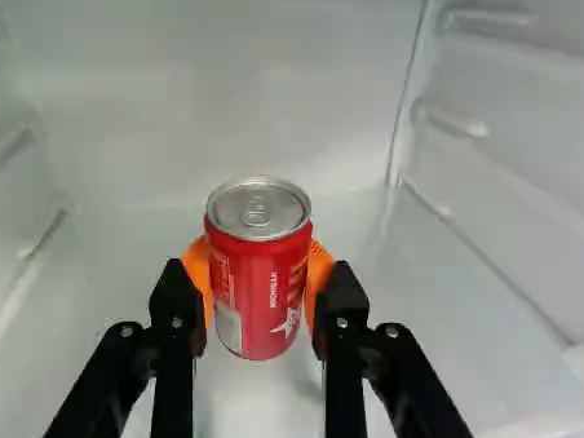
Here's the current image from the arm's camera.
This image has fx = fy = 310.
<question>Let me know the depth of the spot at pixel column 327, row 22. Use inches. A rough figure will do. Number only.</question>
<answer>12</answer>
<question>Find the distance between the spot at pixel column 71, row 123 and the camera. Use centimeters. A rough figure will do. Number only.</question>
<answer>29</answer>
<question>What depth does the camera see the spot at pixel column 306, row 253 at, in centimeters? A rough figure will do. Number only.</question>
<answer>14</answer>
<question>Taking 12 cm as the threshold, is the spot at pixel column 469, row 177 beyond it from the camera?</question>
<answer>Yes</answer>
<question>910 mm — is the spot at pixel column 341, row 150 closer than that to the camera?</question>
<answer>Yes</answer>
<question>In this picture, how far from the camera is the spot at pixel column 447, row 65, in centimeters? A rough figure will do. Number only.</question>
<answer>30</answer>
